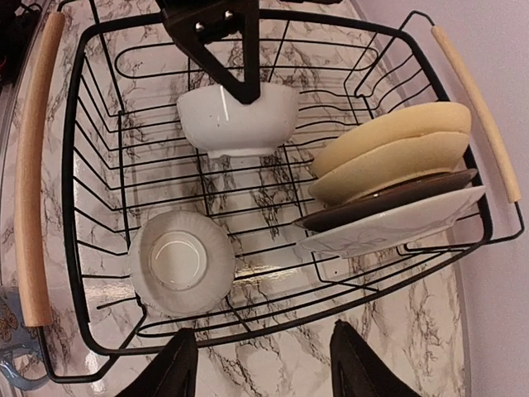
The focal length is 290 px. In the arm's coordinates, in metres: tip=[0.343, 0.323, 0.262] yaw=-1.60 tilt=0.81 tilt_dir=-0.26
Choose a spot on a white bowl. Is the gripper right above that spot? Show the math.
White bowl: pixel (221, 126)
Going straight down, the gripper lands at: (216, 306)
Offset right in the image ≈ -0.011 m
Offset up in the image ≈ 0.134 m
Image right, in the arm's axes = (cos(yaw), sin(yaw)) = (cos(-1.60), sin(-1.60)) = (-0.029, -1.000)
Image up, in the arm's axes = (-sin(yaw), cos(yaw)) = (1.000, -0.029)
Move = offset right · image right + offset up · image up = -0.011 · (-0.029, -1.000) + 0.134 · (1.000, -0.029) = (0.134, 0.007) m
Goal = tip + move = (0.343, 0.323) + (0.134, 0.007) = (0.477, 0.330) m
Distance to move = √(0.134² + 0.007²) = 0.134 m
Lined up (within 0.02 m)? 0.134 ≥ 0.02, so no
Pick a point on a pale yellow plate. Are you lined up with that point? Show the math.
Pale yellow plate: pixel (402, 160)
Going straight down, the gripper lands at: (216, 306)
Offset right in the image ≈ 0.139 m
Offset up in the image ≈ 0.116 m
Image right, in the arm's axes = (cos(yaw), sin(yaw)) = (cos(-1.60), sin(-1.60)) = (-0.029, -1.000)
Image up, in the arm's axes = (-sin(yaw), cos(yaw)) = (1.000, -0.029)
Move = offset right · image right + offset up · image up = 0.139 · (-0.029, -1.000) + 0.116 · (1.000, -0.029) = (0.112, -0.142) m
Goal = tip + move = (0.343, 0.323) + (0.112, -0.142) = (0.455, 0.181) m
Distance to move = √(0.112² + (-0.142)²) = 0.181 m
Lined up (within 0.02 m)? 0.181 ≥ 0.02, so no
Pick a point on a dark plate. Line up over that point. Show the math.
Dark plate: pixel (414, 190)
Going straight down, the gripper lands at: (216, 306)
Offset right in the image ≈ 0.123 m
Offset up in the image ≈ 0.081 m
Image right, in the arm's axes = (cos(yaw), sin(yaw)) = (cos(-1.60), sin(-1.60)) = (-0.029, -1.000)
Image up, in the arm's axes = (-sin(yaw), cos(yaw)) = (1.000, -0.029)
Move = offset right · image right + offset up · image up = 0.123 · (-0.029, -1.000) + 0.081 · (1.000, -0.029) = (0.077, -0.125) m
Goal = tip + move = (0.343, 0.323) + (0.077, -0.125) = (0.420, 0.198) m
Distance to move = √(0.077² + (-0.125)²) = 0.147 m
Already lined up (within 0.02 m)? 0.147 ≥ 0.02, so no
